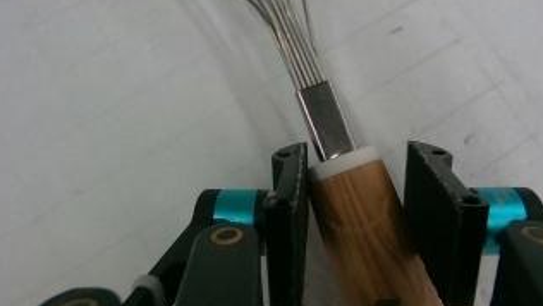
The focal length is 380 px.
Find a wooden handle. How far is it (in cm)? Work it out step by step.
Pixel: (394, 303)
Endpoints: (341, 283), (416, 256)
Size in the image = √((416 - 341)² + (283 - 256)²) = 80 px
Real size ≈ 1.8 cm
Depth = focal length × real size / size in the image = 380 × 1.8 / 80 = 8.6 cm
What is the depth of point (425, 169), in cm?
8.3
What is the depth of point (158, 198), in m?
0.11
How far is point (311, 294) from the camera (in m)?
0.11
